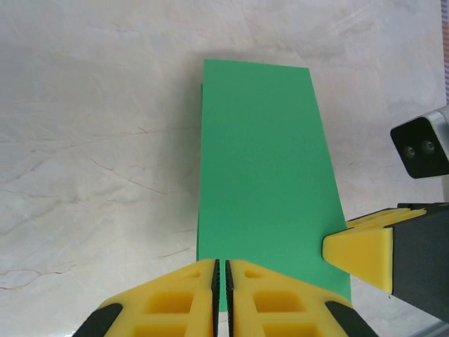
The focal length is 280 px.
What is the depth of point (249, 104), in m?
0.202
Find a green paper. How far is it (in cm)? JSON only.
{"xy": [270, 206], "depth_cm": 17.5}
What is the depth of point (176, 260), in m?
0.223
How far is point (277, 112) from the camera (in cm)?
20.3
